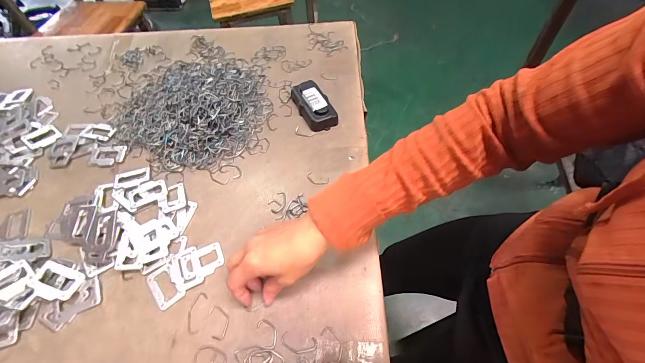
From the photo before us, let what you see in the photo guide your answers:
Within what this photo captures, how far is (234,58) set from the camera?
0.64 metres

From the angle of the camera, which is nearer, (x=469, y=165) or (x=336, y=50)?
(x=469, y=165)

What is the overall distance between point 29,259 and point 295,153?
37.5 cm

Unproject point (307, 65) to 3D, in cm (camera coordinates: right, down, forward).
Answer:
(-2.9, -23.1, 62.3)

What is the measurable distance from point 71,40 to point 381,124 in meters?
1.32

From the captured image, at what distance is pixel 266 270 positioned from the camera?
31.4 cm

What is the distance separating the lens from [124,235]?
0.41 m

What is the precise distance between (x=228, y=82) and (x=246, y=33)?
0.18 m

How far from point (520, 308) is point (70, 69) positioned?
2.889 ft

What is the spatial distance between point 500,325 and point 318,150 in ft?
1.09

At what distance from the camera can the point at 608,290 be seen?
19.9cm

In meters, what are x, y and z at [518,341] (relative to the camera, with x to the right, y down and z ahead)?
(0.203, 0.166, 0.324)

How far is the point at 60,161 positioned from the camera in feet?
1.66

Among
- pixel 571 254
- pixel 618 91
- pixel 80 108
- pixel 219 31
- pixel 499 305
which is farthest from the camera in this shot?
pixel 219 31

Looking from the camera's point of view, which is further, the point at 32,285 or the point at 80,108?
the point at 80,108

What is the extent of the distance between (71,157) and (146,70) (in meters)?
0.23

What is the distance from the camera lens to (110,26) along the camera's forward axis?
3.532ft

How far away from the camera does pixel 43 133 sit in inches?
21.24

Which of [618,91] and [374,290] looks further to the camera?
[374,290]

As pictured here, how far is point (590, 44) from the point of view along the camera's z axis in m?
0.23

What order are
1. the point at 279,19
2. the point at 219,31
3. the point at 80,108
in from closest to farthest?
the point at 80,108
the point at 219,31
the point at 279,19

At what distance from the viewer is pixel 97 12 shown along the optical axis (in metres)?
1.08

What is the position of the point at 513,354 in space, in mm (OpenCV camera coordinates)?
(205, 185, 334)
